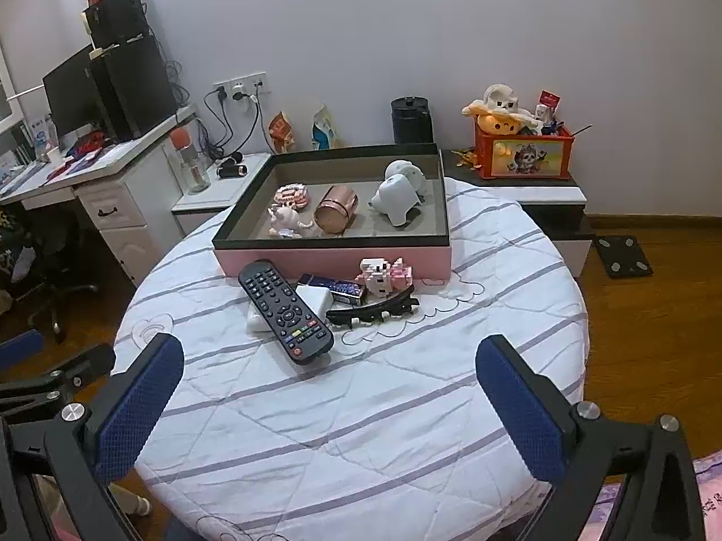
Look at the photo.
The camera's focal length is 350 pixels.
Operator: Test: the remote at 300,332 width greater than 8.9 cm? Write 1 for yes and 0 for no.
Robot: 0
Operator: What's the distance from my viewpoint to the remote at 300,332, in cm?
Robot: 31.8
